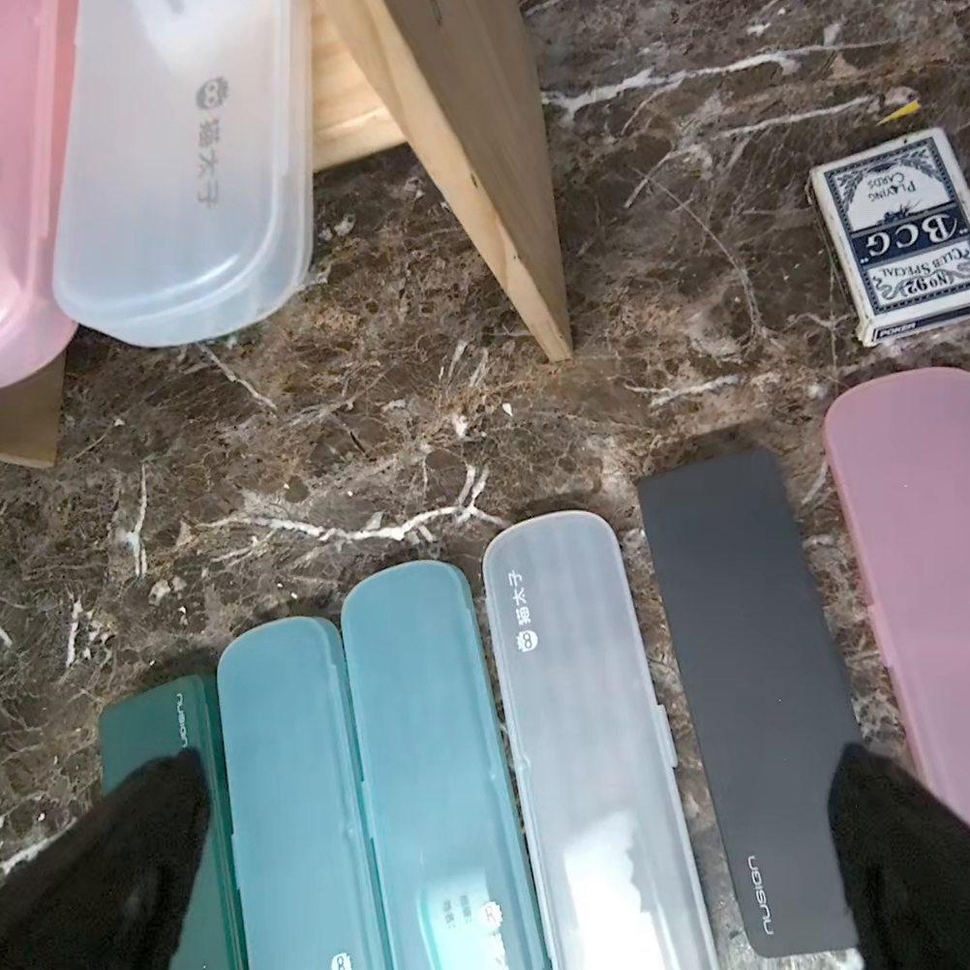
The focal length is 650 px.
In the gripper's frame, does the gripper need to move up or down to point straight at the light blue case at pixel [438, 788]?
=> The gripper should go down.
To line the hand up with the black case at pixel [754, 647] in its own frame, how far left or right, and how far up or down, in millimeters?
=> Move the gripper 113 millimeters right and 141 millimeters down.
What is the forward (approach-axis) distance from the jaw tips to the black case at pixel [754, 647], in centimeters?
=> 16.6 centimeters along the approach axis.
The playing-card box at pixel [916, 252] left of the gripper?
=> No.
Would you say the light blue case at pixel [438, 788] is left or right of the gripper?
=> The light blue case at pixel [438, 788]? left.
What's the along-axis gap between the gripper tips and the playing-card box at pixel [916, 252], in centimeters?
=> Around 26.7 centimeters to go.
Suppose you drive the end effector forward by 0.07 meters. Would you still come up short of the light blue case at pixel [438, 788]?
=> Yes.
